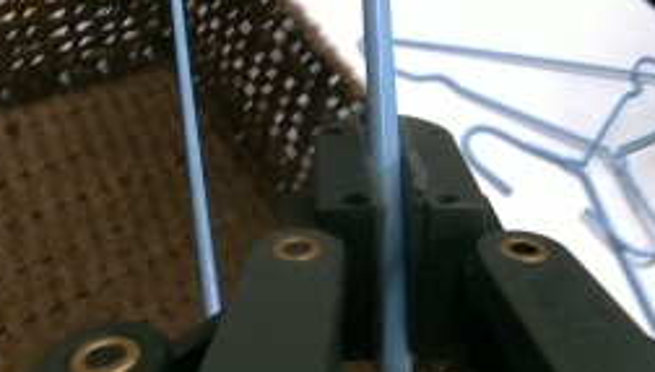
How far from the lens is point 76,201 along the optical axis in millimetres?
289

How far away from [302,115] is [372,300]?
0.604ft

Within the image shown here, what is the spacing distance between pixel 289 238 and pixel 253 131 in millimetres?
233

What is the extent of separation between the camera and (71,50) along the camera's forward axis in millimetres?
329

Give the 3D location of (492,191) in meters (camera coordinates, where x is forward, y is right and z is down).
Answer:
(0.382, 0.113, 0.004)

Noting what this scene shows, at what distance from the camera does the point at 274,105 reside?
28.1cm

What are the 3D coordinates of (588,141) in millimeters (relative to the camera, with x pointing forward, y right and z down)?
(446, 210, -35)

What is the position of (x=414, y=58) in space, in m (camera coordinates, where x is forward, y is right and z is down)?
(0.446, 0.069, -0.100)

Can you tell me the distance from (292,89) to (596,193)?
10.40 inches

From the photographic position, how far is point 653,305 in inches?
14.21

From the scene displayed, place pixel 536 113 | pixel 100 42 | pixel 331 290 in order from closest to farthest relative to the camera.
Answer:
pixel 331 290 → pixel 100 42 → pixel 536 113

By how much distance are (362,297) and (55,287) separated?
219 mm

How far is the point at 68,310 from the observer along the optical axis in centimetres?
25.5

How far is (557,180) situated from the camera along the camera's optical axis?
408 mm

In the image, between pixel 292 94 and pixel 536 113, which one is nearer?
pixel 292 94

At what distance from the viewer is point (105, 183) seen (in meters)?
0.300

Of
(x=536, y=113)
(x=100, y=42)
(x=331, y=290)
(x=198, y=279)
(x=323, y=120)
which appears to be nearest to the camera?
(x=331, y=290)

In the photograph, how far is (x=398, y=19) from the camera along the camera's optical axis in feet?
1.555

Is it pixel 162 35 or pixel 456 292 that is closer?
pixel 456 292

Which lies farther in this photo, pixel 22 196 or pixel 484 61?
pixel 484 61

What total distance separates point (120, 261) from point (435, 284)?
22.5 cm

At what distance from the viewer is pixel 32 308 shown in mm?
251

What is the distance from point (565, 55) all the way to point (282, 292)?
51.6 cm
